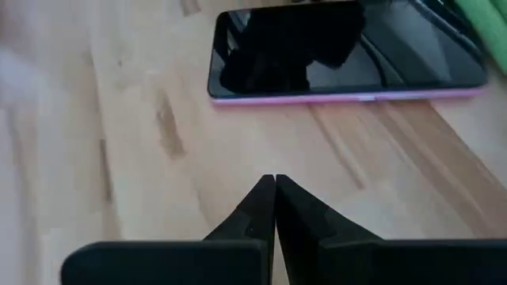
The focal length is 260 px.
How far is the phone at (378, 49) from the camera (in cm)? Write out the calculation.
Physical size ≈ 15.8 cm
Edge pixels: (211, 55), (481, 46)
Size in the image = √((481 - 211)² + (55 - 46)²) = 270 px
Depth = focal length · physical size / size in the image = 260 · 15.8 / 270 = 15.2 cm
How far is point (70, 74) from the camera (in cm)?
19.4
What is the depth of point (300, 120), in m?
0.151
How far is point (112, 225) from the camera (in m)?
0.140
